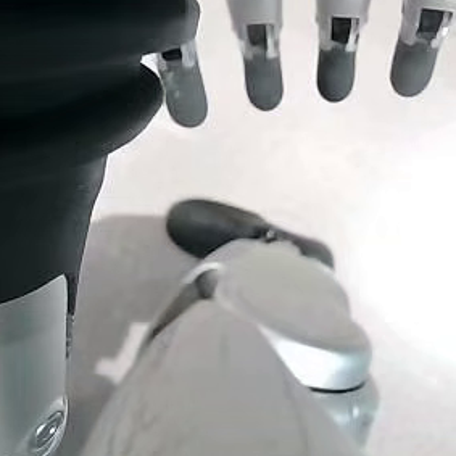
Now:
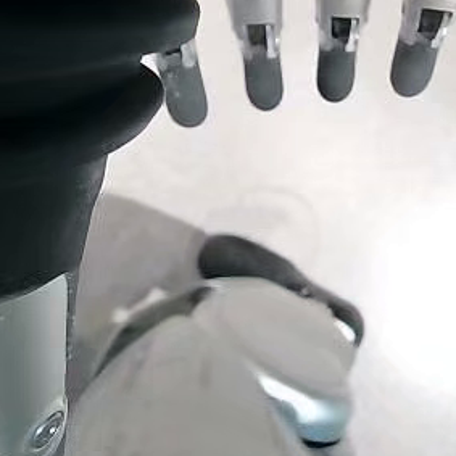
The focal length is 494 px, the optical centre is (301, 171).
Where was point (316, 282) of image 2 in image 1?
[283, 228]
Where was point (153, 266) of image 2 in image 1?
[126, 238]
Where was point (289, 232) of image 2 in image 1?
[250, 186]
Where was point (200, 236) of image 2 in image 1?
[166, 202]
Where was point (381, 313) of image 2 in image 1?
[347, 246]
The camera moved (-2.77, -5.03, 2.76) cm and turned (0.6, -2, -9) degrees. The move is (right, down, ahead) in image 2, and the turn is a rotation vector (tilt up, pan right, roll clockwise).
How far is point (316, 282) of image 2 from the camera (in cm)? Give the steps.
Same point in image 1: (283, 228)
Lens distortion: small
Without the rotation = (283, 228) rotated by (-0.6, 2, 9) degrees = (291, 231)
Shift in y = 231 - 282 = -51 px
Pixels from centre = 231 - 171 = 60 px
Depth = (focal length * move down - pixels from centre * move ahead) / shift = (494 * (-5.03) - 60 * 2.76) / (-51) = (-2484.82 - 165.6) / (-51) = -2650.42 / (-51) = 52.0 cm
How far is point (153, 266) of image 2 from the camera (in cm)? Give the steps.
Same point in image 1: (126, 238)
Lens distortion: small
Without the rotation = (126, 238) rotated by (-0.6, 2, 9) degrees = (136, 216)
Shift in y = 216 - 266 = -50 px
Pixels from centre = 216 - 171 = 45 px
Depth = (focal length * move down - pixels from centre * move ahead) / shift = (494 * (-5.03) - 45 * 2.76) / (-50) = (-2484.82 - 124.2) / (-50) = -2609.02 / (-50) = 52.2 cm
